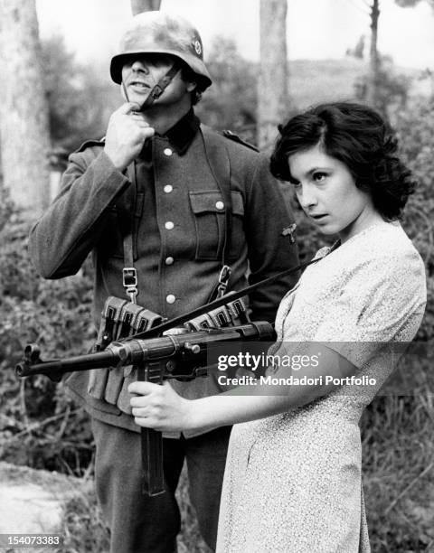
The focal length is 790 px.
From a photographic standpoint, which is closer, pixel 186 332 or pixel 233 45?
pixel 186 332

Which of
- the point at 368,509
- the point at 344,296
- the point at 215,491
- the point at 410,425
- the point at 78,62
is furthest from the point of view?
the point at 78,62

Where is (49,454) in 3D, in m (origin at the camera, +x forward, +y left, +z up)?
(4.45, 0.95, -1.00)

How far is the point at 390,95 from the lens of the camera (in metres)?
9.85

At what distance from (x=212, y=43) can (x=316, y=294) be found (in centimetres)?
1043

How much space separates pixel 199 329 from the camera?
87.9 inches

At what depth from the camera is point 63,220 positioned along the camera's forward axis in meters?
2.42

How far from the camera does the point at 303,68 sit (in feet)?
42.2

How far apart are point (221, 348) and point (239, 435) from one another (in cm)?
24

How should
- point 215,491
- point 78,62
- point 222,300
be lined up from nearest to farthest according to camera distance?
point 222,300
point 215,491
point 78,62

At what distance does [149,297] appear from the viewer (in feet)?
8.37

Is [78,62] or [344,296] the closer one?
[344,296]

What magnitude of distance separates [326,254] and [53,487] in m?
2.49

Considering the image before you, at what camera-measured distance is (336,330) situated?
178 centimetres

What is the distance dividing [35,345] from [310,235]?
8.52 feet

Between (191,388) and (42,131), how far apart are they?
12.9 ft

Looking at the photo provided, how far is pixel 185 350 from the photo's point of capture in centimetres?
197

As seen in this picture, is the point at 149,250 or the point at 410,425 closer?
the point at 149,250

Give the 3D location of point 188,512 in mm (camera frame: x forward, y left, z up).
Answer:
(3480, 126, -1046)

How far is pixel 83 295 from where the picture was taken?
14.9 feet

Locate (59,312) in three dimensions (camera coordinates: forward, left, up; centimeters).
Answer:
(438, 88, -20)

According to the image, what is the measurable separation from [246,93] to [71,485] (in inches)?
380

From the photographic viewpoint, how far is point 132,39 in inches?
101
